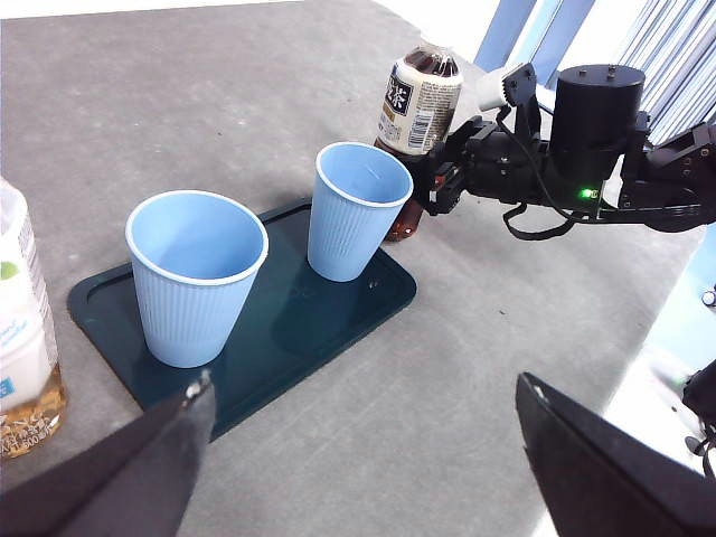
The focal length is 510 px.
Query: After a vertical cut through the gripper's center, which piece, right or left, should I keep to hold on to the blue cup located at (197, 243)?
Result: Left.
Query: Were the blue cup exchanged with an item placed at the very middle of the picture, in which direction, right or left, would the item be carried?
Result: Left.
